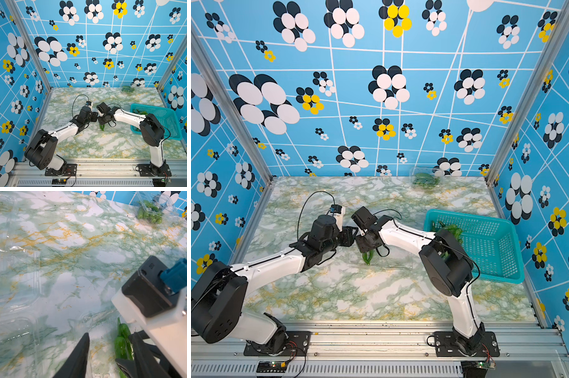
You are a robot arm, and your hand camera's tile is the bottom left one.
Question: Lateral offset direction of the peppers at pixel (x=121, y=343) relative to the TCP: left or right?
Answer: My answer: right.

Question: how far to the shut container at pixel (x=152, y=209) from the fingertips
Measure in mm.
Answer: 434 millimeters, roughly.

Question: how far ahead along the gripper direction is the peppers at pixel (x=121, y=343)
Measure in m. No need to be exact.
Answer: Still 0.05 meters.

